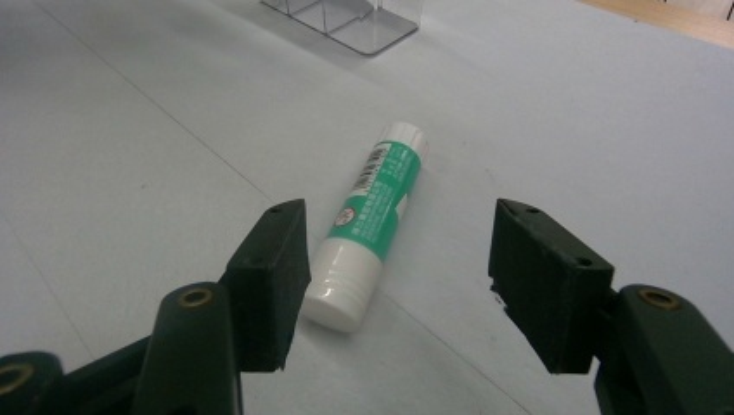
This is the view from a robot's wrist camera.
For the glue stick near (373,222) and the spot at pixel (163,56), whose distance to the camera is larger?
the spot at pixel (163,56)

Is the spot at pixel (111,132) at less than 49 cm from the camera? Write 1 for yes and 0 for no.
1

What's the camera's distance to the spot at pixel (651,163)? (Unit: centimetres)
19.8 cm

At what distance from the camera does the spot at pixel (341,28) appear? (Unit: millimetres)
273 mm

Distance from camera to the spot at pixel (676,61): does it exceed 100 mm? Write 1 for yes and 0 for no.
1

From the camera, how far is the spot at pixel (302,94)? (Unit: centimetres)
23.2 cm

